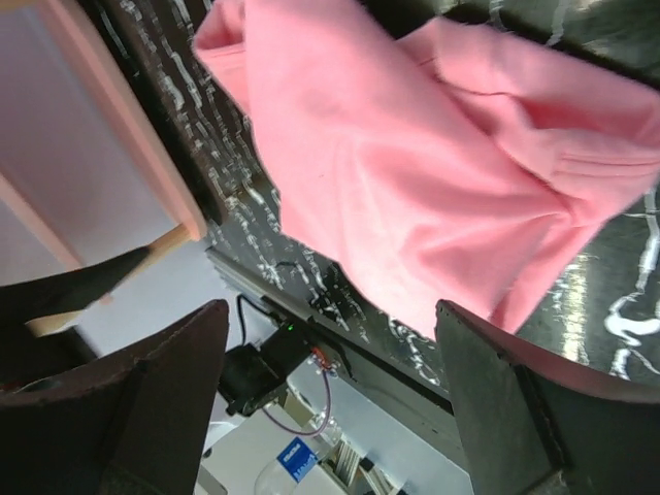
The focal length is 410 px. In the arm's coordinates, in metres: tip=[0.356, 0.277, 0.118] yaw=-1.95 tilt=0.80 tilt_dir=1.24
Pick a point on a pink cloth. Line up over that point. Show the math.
Pink cloth: at (450, 159)
Where the gripper would land: (447, 203)
Error right in the image ~ -0.006 m
Error up in the image ~ 0.018 m
Image right, in the arm's axes = (cos(yaw), sin(yaw)) = (cos(-1.95), sin(-1.95)) = (-0.370, -0.929)
Image up, in the arm's axes = (-sin(yaw), cos(yaw)) = (0.929, -0.370)
Move = error right * image right + error up * image up = -0.006 * (-0.370, -0.929) + 0.018 * (0.929, -0.370) = (0.019, -0.001) m
Goal = tip + move = (0.356, 0.277) + (0.019, -0.001) = (0.375, 0.276) m
Length of the move = sqrt(0.019**2 + (-0.001)**2) = 0.019 m
Lined up before the move (within 0.02 m)? 0.019 < 0.02, so yes
